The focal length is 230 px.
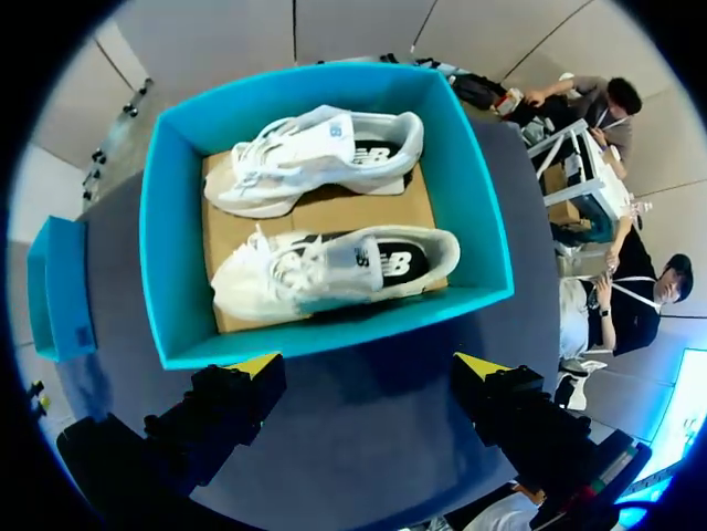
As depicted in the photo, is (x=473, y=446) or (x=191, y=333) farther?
(x=473, y=446)

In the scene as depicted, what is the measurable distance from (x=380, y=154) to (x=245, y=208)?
0.191 metres

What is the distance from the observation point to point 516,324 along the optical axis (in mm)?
376

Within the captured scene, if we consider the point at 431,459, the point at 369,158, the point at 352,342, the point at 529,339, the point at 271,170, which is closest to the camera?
the point at 352,342

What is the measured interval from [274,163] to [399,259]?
187mm

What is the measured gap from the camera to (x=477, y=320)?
0.358 metres

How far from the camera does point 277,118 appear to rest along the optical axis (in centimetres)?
25.8

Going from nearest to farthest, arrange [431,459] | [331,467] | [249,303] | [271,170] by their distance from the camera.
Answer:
[271,170]
[249,303]
[331,467]
[431,459]

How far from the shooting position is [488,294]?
0.696ft

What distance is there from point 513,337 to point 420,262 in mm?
268

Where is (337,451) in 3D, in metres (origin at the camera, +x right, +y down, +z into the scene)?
(-0.054, 0.308, 0.310)

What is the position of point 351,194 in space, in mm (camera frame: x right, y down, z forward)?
(-24, -112, 322)

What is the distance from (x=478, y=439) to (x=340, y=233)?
494 mm

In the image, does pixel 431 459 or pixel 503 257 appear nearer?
pixel 503 257

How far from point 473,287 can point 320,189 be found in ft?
0.814

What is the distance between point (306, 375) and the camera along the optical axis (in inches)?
12.10

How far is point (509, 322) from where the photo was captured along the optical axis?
0.372 meters

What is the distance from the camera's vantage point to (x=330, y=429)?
0.310 meters

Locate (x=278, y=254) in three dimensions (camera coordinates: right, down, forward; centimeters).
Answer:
(-8.8, -1.7, 21.6)

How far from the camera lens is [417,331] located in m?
0.338

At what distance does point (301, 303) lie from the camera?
0.224 m

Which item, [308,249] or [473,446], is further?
[473,446]

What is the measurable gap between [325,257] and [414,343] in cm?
20.2
